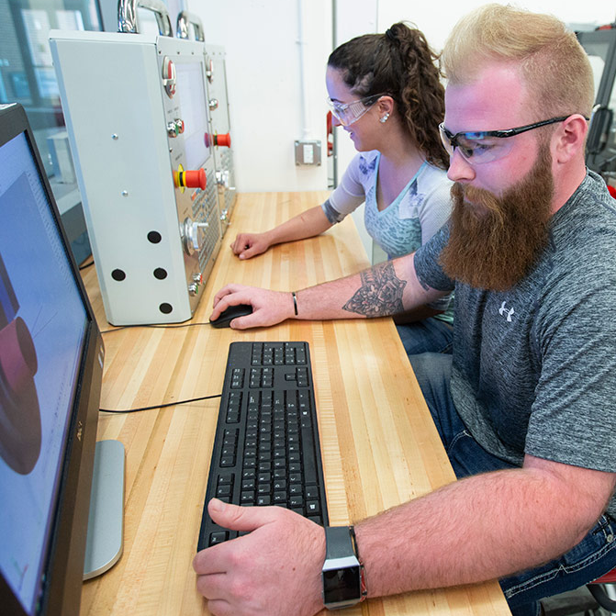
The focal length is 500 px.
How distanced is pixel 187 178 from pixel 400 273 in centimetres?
48

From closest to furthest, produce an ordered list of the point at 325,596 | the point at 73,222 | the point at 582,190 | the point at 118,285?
the point at 325,596 → the point at 582,190 → the point at 118,285 → the point at 73,222

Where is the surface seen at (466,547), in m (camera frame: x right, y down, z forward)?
(0.16, 0.25, 0.52)

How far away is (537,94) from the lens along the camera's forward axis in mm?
661

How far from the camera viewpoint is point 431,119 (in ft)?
4.11

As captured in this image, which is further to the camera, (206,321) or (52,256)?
(206,321)

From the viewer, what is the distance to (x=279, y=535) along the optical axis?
51cm

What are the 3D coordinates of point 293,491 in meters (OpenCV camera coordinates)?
(-0.02, 0.22, 0.60)

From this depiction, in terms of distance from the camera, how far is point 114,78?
2.65ft

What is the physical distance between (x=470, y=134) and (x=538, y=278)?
0.23 metres

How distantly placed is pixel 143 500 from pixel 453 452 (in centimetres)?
56

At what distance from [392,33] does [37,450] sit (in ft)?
4.00

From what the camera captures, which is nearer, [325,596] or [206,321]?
[325,596]

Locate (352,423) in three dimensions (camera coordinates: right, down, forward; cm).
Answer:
(7, 17, 74)

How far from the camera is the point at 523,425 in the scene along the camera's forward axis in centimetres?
83

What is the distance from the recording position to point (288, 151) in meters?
1.92

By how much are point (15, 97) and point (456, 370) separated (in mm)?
1160

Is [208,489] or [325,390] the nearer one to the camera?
[208,489]

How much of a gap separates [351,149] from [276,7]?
614mm

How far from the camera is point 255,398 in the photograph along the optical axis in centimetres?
75

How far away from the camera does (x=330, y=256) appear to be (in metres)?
1.40

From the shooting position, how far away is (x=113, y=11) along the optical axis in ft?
4.95

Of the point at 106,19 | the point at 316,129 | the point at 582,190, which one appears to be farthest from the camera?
the point at 316,129
